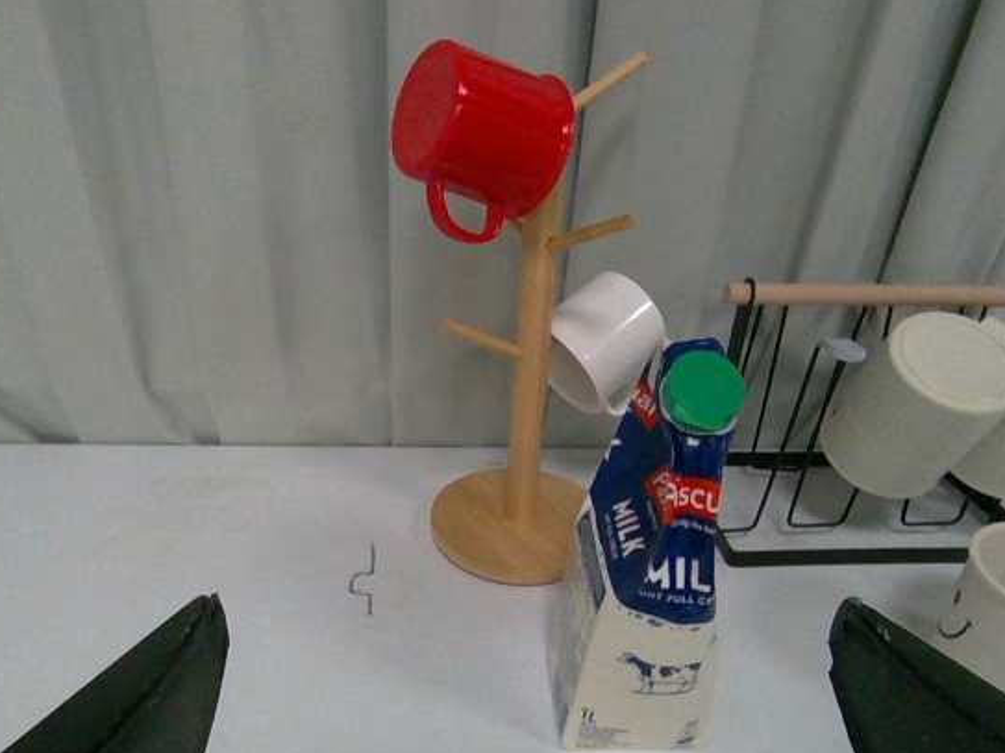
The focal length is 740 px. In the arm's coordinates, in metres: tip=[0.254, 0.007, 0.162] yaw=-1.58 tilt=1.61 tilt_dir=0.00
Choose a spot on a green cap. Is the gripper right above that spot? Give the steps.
Green cap: pixel (704, 385)
Where the gripper would land: below the image
Gap right in the image ≈ 0.090 m
Gap up in the image ≈ 0.182 m
Image right, in the arm's axes = (cos(yaw), sin(yaw)) = (cos(-1.58), sin(-1.58)) = (-0.009, -1.000)
Image up, in the arm's axes = (-sin(yaw), cos(yaw)) = (1.000, -0.009)
Move = gap right · image right + gap up · image up = 0.090 · (-0.009, -1.000) + 0.182 · (1.000, -0.009) = (0.181, -0.092) m
Target = tip + move = (0.254, 0.007) + (0.181, -0.092) = (0.435, -0.085) m
Distance to move = √(0.181² + (-0.092)²) = 0.203 m
Lined up (within 0.02 m)? 0.203 ≥ 0.02, so no
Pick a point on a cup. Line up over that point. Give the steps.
Cup: pixel (609, 326)
Where the gripper would land: below the image
Gap right in the image ≈ 0.094 m
Gap up in the image ≈ 0.361 m
Image right, in the arm's axes = (cos(yaw), sin(yaw)) = (cos(-1.58), sin(-1.58)) = (-0.009, -1.000)
Image up, in the arm's axes = (-sin(yaw), cos(yaw)) = (1.000, -0.009)
Move = gap right · image right + gap up · image up = 0.094 · (-0.009, -1.000) + 0.361 · (1.000, -0.009) = (0.360, -0.097) m
Target = tip + move = (0.254, 0.007) + (0.360, -0.097) = (0.614, -0.090) m
Distance to move = √(0.360² + (-0.097)²) = 0.373 m
Lined up before moving (within 0.02 m)? 0.373 ≥ 0.02, so no
